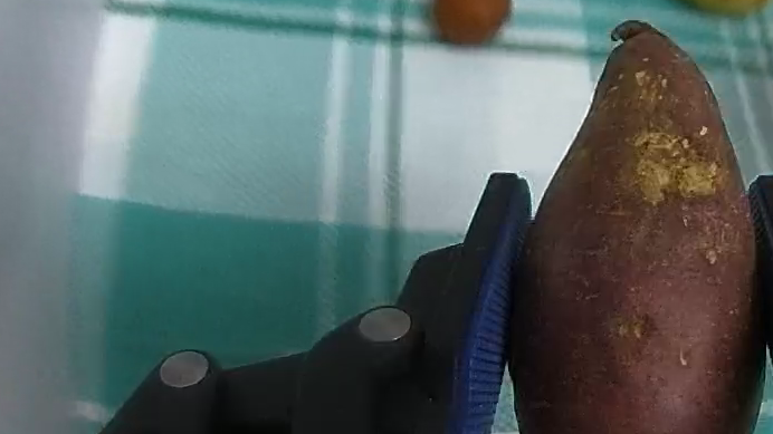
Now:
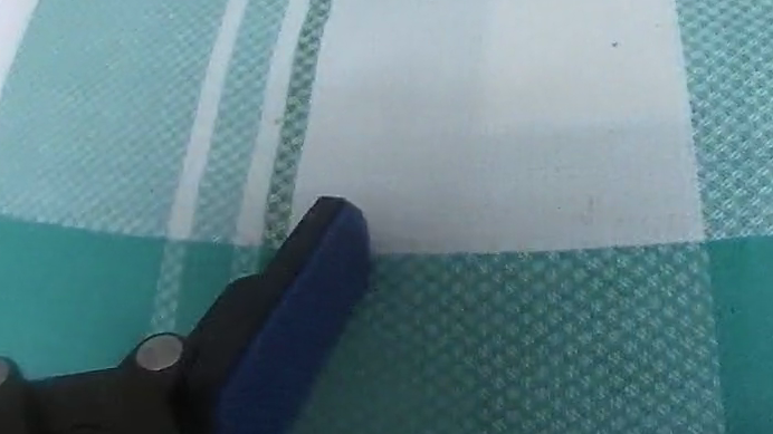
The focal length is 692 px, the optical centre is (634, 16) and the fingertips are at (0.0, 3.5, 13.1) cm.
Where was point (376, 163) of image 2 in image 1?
[451, 197]
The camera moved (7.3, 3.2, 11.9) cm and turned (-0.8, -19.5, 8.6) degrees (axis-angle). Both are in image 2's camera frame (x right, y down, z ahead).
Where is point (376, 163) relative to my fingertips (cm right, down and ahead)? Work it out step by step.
Match in image 1: (451, 197)
Lens distortion: large, but it has little effect on this depth
Without the rotation = (451, 197) rotated by (0.8, 19.5, -8.6) degrees = (718, 190)
Shift in x = 718 − 376 = 342 px
Pixels from centre = 718 − 634 = 84 px
Depth = (focal length × move right − pixels from centre × move ahead) / shift = (692 × 7.3 − 84 × 11.9) / 342 = (5051.6 − 999.6) / 342 = 4052 / 342 = 11.8 cm
Right of the camera ≈ -4.7 cm
Down from the camera ≈ 2.7 cm
From the fingertips = (right, down, depth) − fingertips = (-4.7, 2.7, 11.8) − (0.0, 3.5, 13.1) = (-4.7, -0.8, -1.3) cm
Between the fingers? maybe
